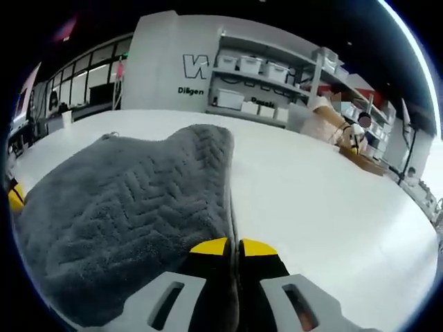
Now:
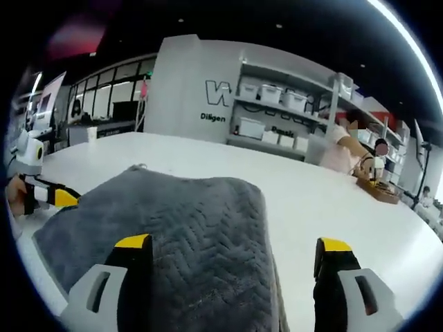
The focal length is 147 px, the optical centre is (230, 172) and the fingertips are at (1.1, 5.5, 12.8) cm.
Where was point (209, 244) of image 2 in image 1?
[155, 193]
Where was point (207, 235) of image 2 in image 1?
[154, 183]
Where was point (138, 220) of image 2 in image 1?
[96, 182]
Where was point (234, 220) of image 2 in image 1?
[191, 167]
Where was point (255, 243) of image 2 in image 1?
[211, 194]
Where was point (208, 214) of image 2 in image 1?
[160, 159]
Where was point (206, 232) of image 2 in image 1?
[154, 178]
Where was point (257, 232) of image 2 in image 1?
[216, 182]
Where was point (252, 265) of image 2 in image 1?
[203, 218]
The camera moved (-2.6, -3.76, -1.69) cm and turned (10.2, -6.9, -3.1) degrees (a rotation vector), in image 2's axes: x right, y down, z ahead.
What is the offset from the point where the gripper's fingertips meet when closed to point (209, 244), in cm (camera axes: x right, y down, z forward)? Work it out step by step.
Same point in image 1: (155, 193)
Lens distortion: too large to triangulate
Estimated depth ≈ 15.7 cm
Right of the camera ≈ -2.4 cm
Down from the camera ≈ 8.5 cm
From the fingertips = (right, down, depth) - fingertips = (-2.4, 8.5, 15.7) - (1.1, 5.5, 12.8) = (-3.5, 3.0, 2.9) cm
Between the fingers? no
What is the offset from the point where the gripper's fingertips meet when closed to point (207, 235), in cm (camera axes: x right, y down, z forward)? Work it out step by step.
Same point in image 1: (154, 183)
Lens distortion: too large to triangulate
Estimated depth ≈ 16.9 cm
Right of the camera ≈ -2.8 cm
Down from the camera ≈ 7.9 cm
From the fingertips = (right, down, depth) - fingertips = (-2.8, 7.9, 16.9) - (1.1, 5.5, 12.8) = (-3.9, 2.4, 4.1) cm
Between the fingers? no
